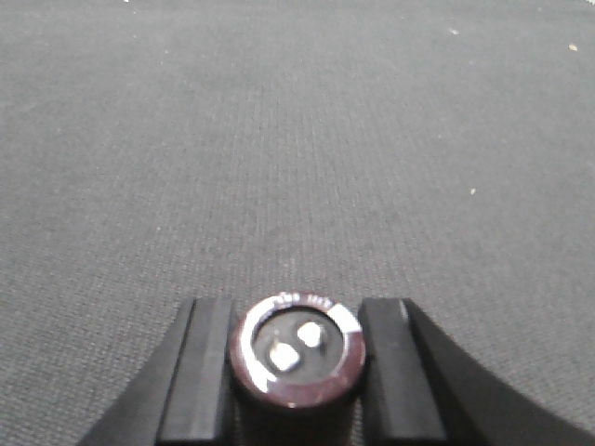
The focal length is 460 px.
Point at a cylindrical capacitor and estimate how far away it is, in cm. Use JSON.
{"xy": [296, 347], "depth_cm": 9.0}
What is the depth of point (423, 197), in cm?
22.3
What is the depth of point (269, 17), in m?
0.413
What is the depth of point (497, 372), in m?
0.150
